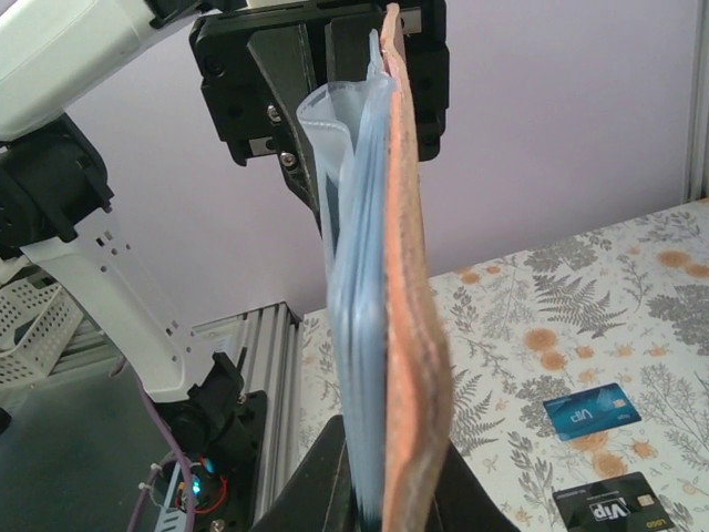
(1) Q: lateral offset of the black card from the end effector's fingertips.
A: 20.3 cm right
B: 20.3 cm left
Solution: A
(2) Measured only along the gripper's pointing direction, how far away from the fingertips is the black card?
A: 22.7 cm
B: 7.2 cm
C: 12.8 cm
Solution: A
